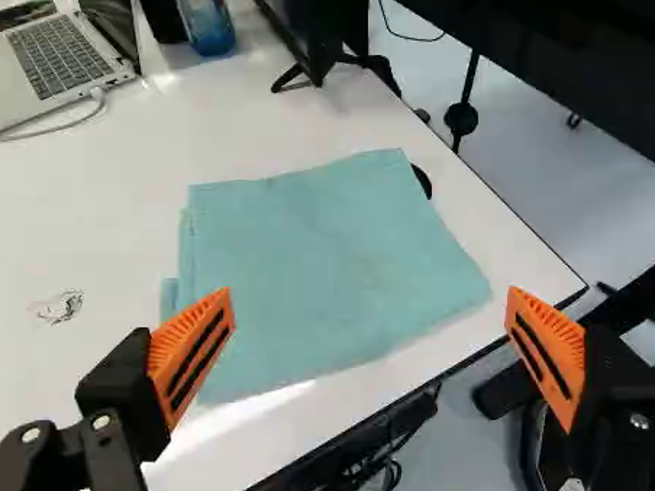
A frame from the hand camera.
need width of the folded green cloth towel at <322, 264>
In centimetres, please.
25.0
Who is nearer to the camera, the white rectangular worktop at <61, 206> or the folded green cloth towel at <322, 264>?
folded green cloth towel
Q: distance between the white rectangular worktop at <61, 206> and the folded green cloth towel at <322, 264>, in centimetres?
29.7
